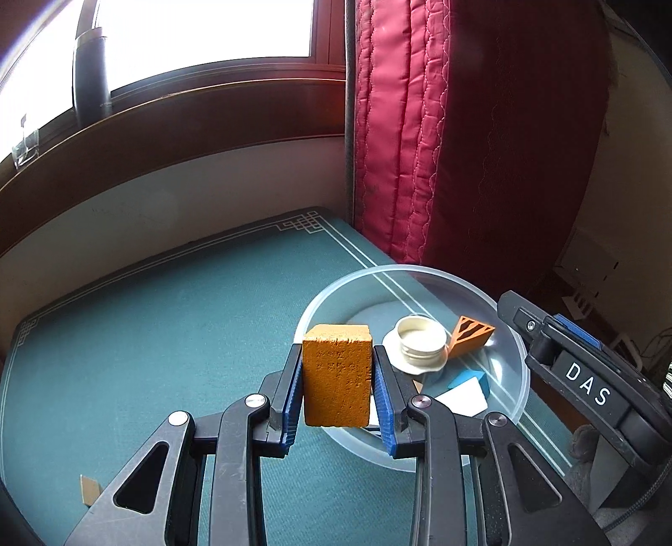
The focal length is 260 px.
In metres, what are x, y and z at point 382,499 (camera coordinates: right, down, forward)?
(0.035, 0.162, 0.142)

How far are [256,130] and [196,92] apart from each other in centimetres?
12.4

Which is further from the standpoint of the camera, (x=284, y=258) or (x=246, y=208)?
(x=246, y=208)

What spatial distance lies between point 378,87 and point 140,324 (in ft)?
1.446

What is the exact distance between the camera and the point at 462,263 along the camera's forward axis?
344mm

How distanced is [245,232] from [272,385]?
398 millimetres

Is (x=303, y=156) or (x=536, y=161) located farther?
(x=303, y=156)

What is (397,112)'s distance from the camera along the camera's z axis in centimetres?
25.9

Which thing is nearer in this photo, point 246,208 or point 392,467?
point 392,467

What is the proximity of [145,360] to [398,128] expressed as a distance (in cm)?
40.6

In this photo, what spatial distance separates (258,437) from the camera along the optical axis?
0.065 metres

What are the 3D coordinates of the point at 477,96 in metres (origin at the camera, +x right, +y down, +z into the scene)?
(0.151, -0.201, 0.191)

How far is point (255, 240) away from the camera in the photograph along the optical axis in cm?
41.3

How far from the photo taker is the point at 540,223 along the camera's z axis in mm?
411

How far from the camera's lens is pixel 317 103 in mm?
368

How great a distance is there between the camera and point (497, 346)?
238mm

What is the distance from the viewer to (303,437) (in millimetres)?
184
